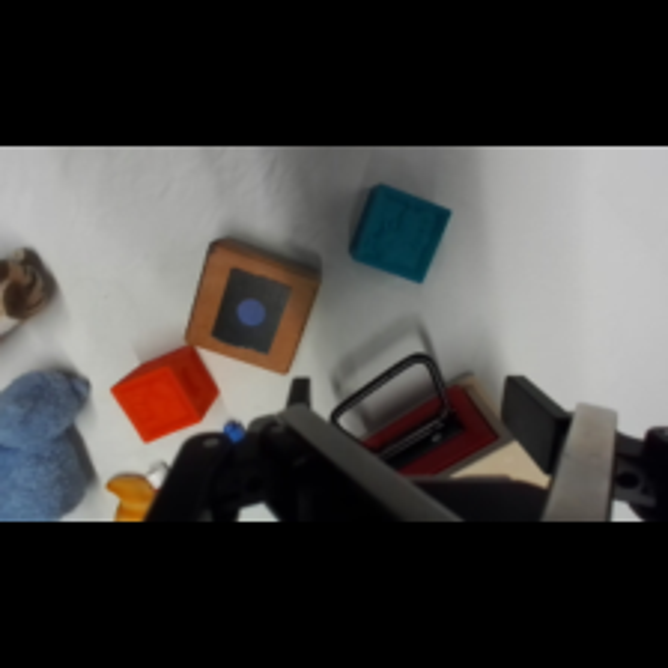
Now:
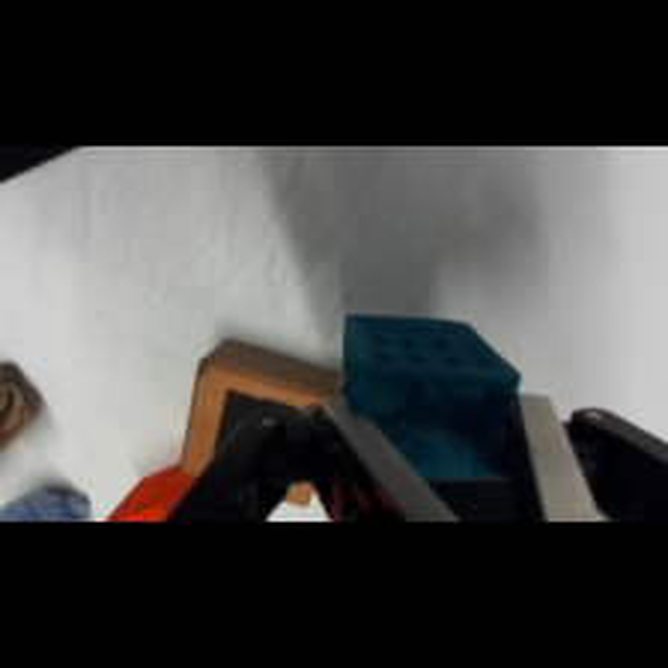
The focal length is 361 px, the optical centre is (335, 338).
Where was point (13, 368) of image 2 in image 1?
[32, 254]
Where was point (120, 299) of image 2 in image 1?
[138, 196]
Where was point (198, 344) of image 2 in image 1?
[203, 240]
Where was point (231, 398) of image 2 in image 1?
[233, 275]
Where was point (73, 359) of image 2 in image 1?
[89, 249]
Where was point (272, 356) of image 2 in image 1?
[266, 252]
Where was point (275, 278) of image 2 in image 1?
[272, 186]
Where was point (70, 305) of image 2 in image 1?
[91, 199]
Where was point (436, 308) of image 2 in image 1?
hidden
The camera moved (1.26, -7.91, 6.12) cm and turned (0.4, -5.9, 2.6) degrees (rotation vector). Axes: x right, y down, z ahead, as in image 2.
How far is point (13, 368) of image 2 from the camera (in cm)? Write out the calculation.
In image 1: (32, 254)
Lens distortion: small
Corrected for the turn = (32, 254) rotated by (-0.4, 5.9, -2.6) degrees = (88, 275)
Parallax in y = 275 - 368 = -93 px
Pixels from centre = 275 - 338 = -63 px
Depth = (focal length * move down - pixels from centre * move ahead) / parallax = (361 * (-7.91) - (-63) * 6.12) / (-93) = (-2855.51 - (-385.56)) / (-93) = -2469.95 / (-93) = 26.6 cm
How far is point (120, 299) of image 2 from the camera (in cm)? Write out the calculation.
In image 1: (138, 196)
Lens distortion: small
Corrected for the turn = (138, 196) rotated by (-0.4, 5.9, -2.6) degrees = (179, 214)
Parallax in y = 214 - 299 = -85 px
Pixels from centre = 214 - 338 = -124 px
Depth = (focal length * move down - pixels from centre * move ahead) / parallax = (361 * (-7.91) - (-124) * 6.12) / (-85) = (-2855.51 - (-758.88)) / (-85) = -2096.63 / (-85) = 24.7 cm
